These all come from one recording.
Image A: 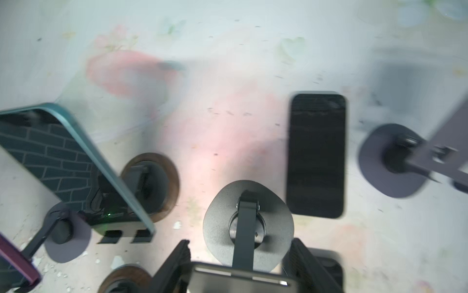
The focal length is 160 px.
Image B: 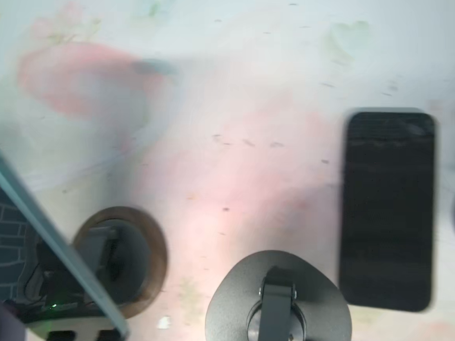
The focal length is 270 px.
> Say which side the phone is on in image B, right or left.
right
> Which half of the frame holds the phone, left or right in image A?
right
